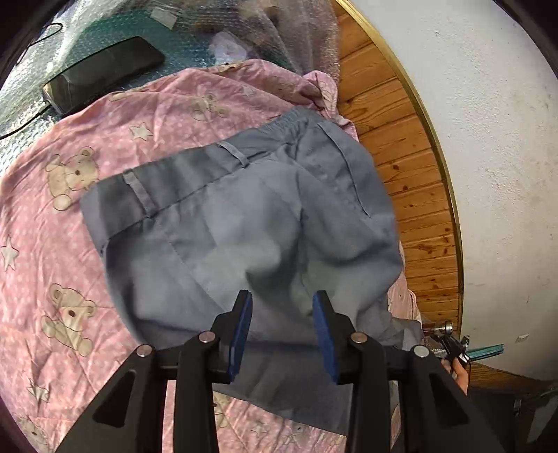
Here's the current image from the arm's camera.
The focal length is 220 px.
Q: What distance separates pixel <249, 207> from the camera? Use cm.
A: 22.2 cm
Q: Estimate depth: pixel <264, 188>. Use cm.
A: 23.2 cm
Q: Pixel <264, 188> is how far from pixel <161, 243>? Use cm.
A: 12.3 cm
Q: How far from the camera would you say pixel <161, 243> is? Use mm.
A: 168 mm
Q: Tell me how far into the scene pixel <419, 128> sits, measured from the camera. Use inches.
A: 13.9 in
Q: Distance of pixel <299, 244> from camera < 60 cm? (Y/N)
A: Y
